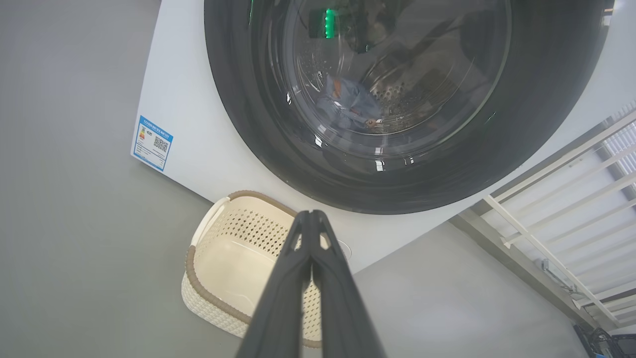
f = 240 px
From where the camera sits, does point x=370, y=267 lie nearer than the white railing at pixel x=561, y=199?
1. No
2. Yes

2

